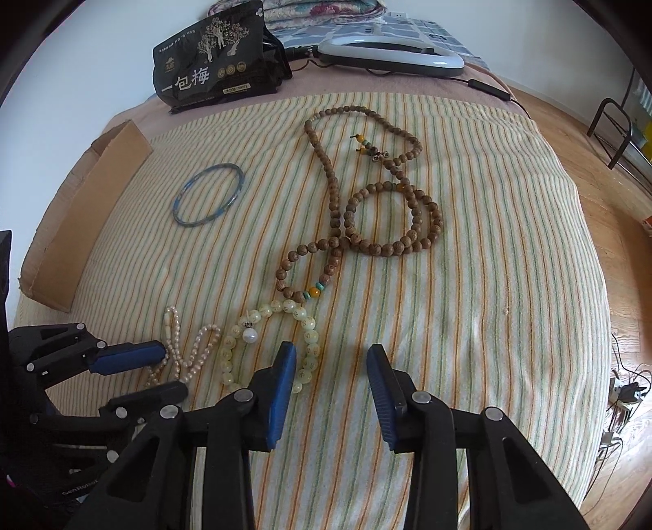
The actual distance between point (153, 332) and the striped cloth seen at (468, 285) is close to 212 mm.
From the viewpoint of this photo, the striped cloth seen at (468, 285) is 132 mm away.
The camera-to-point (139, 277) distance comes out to 167 mm.
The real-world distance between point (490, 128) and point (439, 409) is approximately 265 mm.
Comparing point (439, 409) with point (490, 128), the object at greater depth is point (490, 128).
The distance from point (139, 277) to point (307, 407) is 170 mm.
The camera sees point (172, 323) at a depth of 148 mm.
